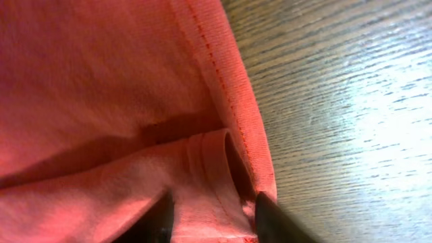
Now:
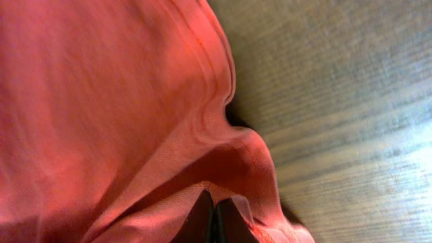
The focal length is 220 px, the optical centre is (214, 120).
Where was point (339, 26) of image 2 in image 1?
out of view
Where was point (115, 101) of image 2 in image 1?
out of view
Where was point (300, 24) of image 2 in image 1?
out of view
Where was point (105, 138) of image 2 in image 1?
out of view
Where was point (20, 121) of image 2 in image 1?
out of view
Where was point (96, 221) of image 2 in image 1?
out of view
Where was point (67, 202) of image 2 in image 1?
out of view
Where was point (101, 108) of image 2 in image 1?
out of view
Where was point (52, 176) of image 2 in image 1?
out of view
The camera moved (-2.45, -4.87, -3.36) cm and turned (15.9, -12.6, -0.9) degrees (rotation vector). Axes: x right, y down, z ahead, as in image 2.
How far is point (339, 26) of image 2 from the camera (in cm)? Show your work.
In image 1: out of view, so can't triangulate
Estimated depth ≈ 8.2 cm
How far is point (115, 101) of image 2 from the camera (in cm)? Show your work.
In image 1: out of view, so can't triangulate
Estimated depth ≈ 12.7 cm
